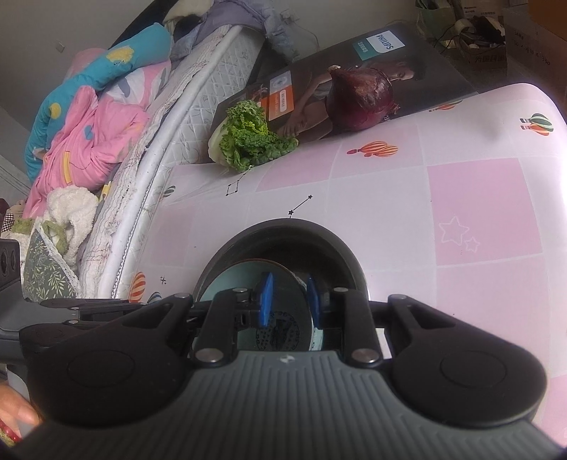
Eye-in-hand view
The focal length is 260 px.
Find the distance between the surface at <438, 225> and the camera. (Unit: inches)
Roughly 7.8 inches
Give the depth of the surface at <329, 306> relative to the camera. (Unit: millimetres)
Roughly 95 millimetres
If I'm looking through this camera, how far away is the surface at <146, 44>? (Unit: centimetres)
Roughly 73.4 centimetres
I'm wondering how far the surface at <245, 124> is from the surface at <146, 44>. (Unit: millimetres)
Roughly 753 millimetres
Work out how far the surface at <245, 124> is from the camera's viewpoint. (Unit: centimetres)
Roughly 40.5 centimetres
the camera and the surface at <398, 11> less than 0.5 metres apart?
Nope
